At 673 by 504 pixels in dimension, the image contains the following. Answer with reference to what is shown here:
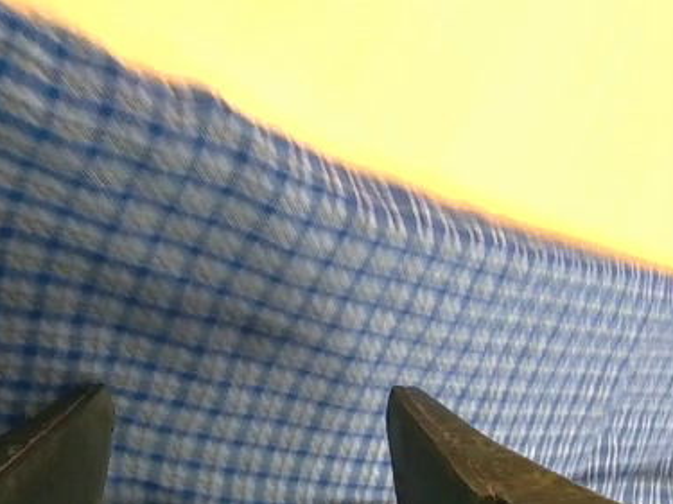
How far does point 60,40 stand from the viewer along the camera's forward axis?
0.402 feet

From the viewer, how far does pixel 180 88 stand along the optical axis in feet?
0.452

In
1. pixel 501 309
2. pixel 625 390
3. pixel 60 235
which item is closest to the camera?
pixel 60 235

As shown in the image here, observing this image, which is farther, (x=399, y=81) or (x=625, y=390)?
(x=625, y=390)

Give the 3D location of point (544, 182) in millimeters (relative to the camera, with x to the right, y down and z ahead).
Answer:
(59, -20, 211)

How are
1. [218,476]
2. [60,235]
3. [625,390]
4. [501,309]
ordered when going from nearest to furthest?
[60,235] → [218,476] → [501,309] → [625,390]

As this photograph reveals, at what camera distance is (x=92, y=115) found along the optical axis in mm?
124

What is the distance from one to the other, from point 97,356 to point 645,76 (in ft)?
0.599

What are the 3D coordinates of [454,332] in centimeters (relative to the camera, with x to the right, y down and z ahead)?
(3.1, 2.2, 18.9)

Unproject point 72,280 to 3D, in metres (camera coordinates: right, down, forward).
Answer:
(-0.050, 0.005, 0.130)

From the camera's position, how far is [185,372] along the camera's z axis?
0.149 metres

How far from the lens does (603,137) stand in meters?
0.222

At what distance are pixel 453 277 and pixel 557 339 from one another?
0.051 m

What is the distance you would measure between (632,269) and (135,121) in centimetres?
17.1

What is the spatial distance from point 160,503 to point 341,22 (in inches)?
4.49

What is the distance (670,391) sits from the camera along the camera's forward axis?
0.267 metres

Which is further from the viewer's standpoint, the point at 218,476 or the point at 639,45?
the point at 639,45

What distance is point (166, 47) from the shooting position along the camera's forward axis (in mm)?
137

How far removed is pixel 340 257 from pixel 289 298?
15mm

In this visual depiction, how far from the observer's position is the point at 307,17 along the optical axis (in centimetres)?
15.4

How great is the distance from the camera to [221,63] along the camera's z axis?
144 mm

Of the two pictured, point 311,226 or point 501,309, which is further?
point 501,309

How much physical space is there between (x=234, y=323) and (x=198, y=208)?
0.028m
